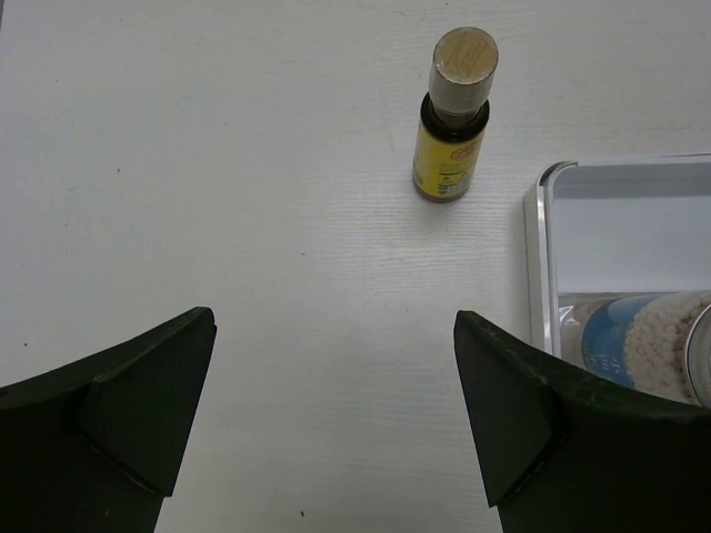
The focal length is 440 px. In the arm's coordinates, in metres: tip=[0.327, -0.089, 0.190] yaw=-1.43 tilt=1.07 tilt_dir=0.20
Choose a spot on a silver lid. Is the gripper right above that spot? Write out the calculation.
Silver lid: pixel (464, 58)
Where the gripper would land: (365, 337)
Offset right in the picture ≈ 0.052 m
Offset up in the picture ≈ 0.113 m
Picture right, in the arm's axes = (cos(yaw), sin(yaw)) = (cos(-1.43), sin(-1.43)) = (0.140, -0.990)
Picture up, in the arm's axes = (-sin(yaw), cos(yaw)) = (0.990, 0.140)
Move = offset right · picture right + offset up · picture up = 0.052 · (0.140, -0.990) + 0.113 · (0.990, 0.140) = (0.119, -0.036) m
Goal = tip + move = (0.327, -0.089) + (0.119, -0.036) = (0.446, -0.125) m
Distance to move = √(0.119² + (-0.036)²) = 0.124 m
Lined up (within 0.02 m)? 0.124 ≥ 0.02, so no
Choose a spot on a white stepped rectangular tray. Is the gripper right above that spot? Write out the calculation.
White stepped rectangular tray: pixel (618, 227)
Where the gripper would land: (365, 337)
Offset right in the picture ≈ 0.179 m
Offset up in the picture ≈ 0.077 m
Picture right, in the arm's axes = (cos(yaw), sin(yaw)) = (cos(-1.43), sin(-1.43)) = (0.140, -0.990)
Picture up, in the arm's axes = (-sin(yaw), cos(yaw)) = (0.990, 0.140)
Move = offset right · picture right + offset up · picture up = 0.179 · (0.140, -0.990) + 0.077 · (0.990, 0.140) = (0.101, -0.166) m
Goal = tip + move = (0.327, -0.089) + (0.101, -0.166) = (0.428, -0.255) m
Distance to move = √(0.101² + (-0.166)²) = 0.194 m
Lined up (within 0.02 m)? 0.194 ≥ 0.02, so no
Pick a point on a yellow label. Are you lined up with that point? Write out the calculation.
Yellow label: pixel (446, 166)
Where the gripper would land: (365, 337)
Offset right in the picture ≈ 0.053 m
Offset up in the picture ≈ 0.099 m
Picture right, in the arm's axes = (cos(yaw), sin(yaw)) = (cos(-1.43), sin(-1.43)) = (0.140, -0.990)
Picture up, in the arm's axes = (-sin(yaw), cos(yaw)) = (0.990, 0.140)
Move = offset right · picture right + offset up · picture up = 0.053 · (0.140, -0.990) + 0.099 · (0.990, 0.140) = (0.105, -0.039) m
Goal = tip + move = (0.327, -0.089) + (0.105, -0.039) = (0.432, -0.128) m
Distance to move = √(0.105² + (-0.039)²) = 0.112 m
Lined up (within 0.02 m)? 0.112 ≥ 0.02, so no
